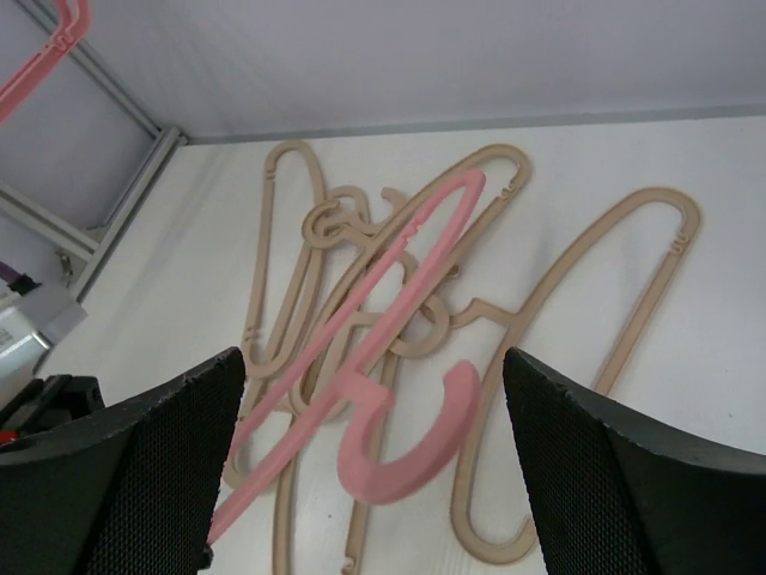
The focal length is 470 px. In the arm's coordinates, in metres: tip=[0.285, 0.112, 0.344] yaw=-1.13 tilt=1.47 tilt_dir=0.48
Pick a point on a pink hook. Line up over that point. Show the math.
Pink hook: at (374, 482)
Where the gripper would land: (505, 513)
Offset right in the image ~ -0.029 m
Offset up in the image ~ -0.021 m, after correcting for the viewing angle (in raw pixels, the point is above the landing spot)
Image right, in the arm's axes = (cos(yaw), sin(yaw)) = (cos(-1.13), sin(-1.13)) = (0.427, -0.904)
Image up, in the arm's axes = (-sin(yaw), cos(yaw)) = (0.904, 0.427)
Move = offset right * image right + offset up * image up = -0.029 * (0.427, -0.904) + (-0.021) * (0.904, 0.427) = (-0.031, 0.017) m
Target = tip + move = (0.285, 0.112) + (-0.031, 0.017) = (0.254, 0.129) m
Length of the move = sqrt((-0.031)**2 + 0.017**2) = 0.035 m
Lined up already (within 0.02 m)? 0.035 >= 0.02, so no
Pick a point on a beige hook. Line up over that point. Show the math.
Beige hook: at (498, 554)
Where the gripper would land: (505, 513)
Offset right in the image ~ -0.010 m
Offset up in the image ~ -0.031 m
Image right, in the arm's axes = (cos(yaw), sin(yaw)) = (cos(-1.13), sin(-1.13)) = (0.427, -0.904)
Image up, in the arm's axes = (-sin(yaw), cos(yaw)) = (0.904, 0.427)
Move = offset right * image right + offset up * image up = -0.010 * (0.427, -0.904) + (-0.031) * (0.904, 0.427) = (-0.032, -0.004) m
Target = tip + move = (0.285, 0.112) + (-0.032, -0.004) = (0.253, 0.108) m
Length of the move = sqrt((-0.032)**2 + (-0.004)**2) = 0.032 m
Lined up already (within 0.02 m)? 0.032 >= 0.02, so no
